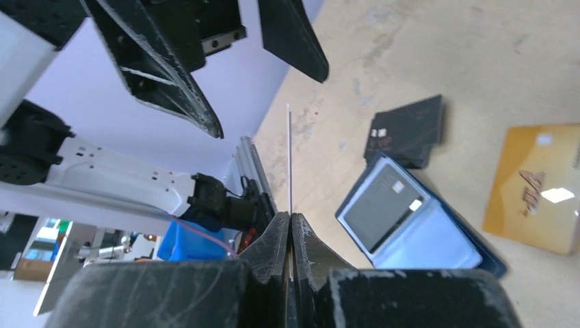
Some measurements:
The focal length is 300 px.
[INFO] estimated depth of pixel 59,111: 66.3 cm
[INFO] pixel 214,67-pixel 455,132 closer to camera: Pixel 455,132
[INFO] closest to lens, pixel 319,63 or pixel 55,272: Pixel 319,63
